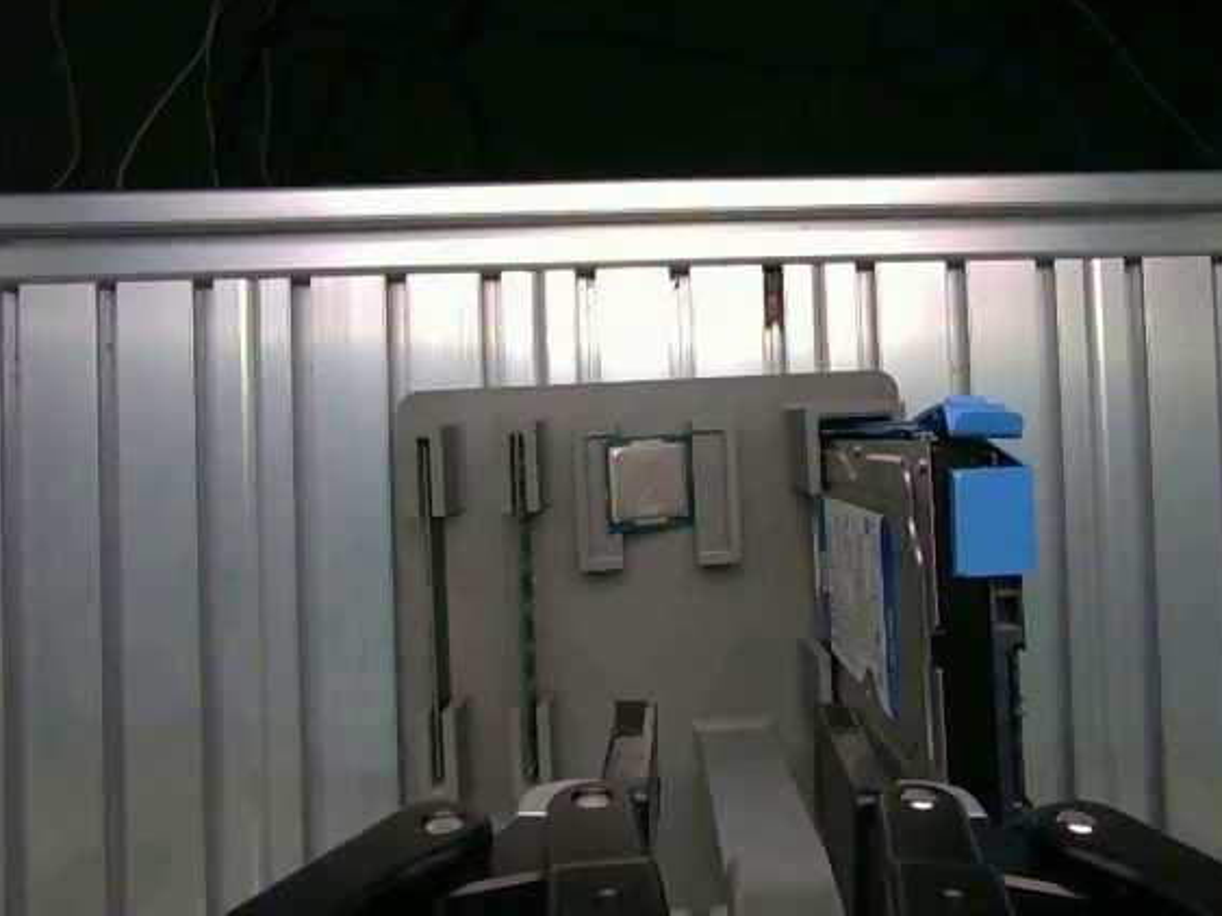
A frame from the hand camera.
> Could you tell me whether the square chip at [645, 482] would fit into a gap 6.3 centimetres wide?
yes
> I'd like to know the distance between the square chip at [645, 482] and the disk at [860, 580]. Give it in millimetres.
approx 103 millimetres
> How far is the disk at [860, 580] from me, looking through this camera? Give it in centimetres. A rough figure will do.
Approximately 28 centimetres.
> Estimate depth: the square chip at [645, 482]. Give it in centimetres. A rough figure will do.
I'd estimate 35 centimetres.
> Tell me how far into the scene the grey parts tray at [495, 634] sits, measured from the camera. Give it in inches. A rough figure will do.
The grey parts tray at [495, 634] sits about 14 inches away.
